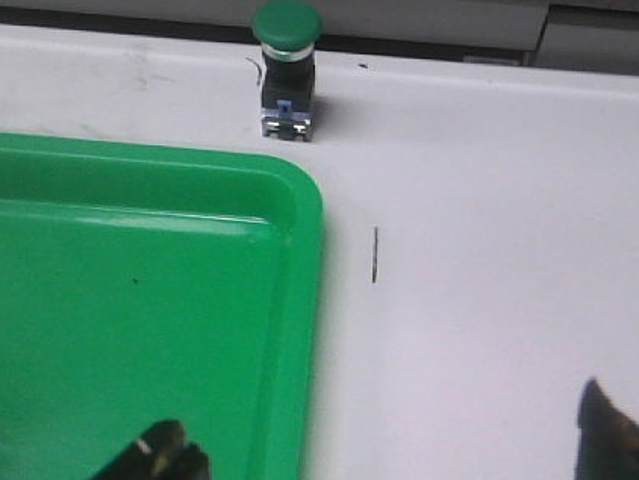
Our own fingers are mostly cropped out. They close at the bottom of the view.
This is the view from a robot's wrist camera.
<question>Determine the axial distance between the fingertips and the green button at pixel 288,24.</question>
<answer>324 millimeters</answer>
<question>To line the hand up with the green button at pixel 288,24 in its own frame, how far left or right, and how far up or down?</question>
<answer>51 millimeters to the left, 51 millimeters up</answer>
